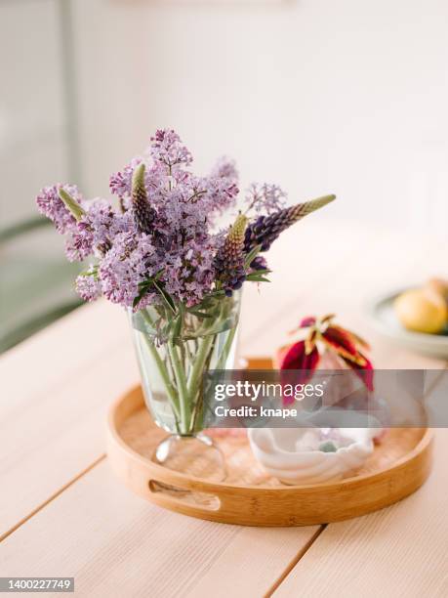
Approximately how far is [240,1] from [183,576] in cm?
296

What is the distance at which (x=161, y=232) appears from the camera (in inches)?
36.7

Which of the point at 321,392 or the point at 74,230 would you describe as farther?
the point at 321,392

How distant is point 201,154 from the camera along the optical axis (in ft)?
12.5

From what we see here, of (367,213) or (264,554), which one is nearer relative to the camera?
(264,554)

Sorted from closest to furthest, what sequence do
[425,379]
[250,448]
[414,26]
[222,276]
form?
1. [222,276]
2. [250,448]
3. [425,379]
4. [414,26]

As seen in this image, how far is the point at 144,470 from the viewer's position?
109cm

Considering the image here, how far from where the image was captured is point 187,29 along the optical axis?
142 inches

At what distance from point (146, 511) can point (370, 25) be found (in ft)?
8.68

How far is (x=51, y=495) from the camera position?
1.11 meters

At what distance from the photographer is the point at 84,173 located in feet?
13.1

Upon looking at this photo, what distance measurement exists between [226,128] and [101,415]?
8.39 feet

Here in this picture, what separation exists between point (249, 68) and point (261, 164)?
41 centimetres

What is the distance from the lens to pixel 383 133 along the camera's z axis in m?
3.39

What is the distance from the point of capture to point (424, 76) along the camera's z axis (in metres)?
3.24

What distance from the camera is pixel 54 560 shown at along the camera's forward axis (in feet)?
3.20

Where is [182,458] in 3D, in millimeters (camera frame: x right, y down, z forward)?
(-58, 221, 1155)

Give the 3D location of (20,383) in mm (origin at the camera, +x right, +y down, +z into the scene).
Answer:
(-345, 143, 1419)

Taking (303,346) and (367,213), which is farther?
(367,213)

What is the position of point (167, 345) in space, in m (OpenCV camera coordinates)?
(-0.07, 0.06, 1.03)

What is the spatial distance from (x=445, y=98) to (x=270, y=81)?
2.41 ft

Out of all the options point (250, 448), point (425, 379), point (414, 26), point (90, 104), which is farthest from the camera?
point (90, 104)

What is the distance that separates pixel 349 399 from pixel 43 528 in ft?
1.57
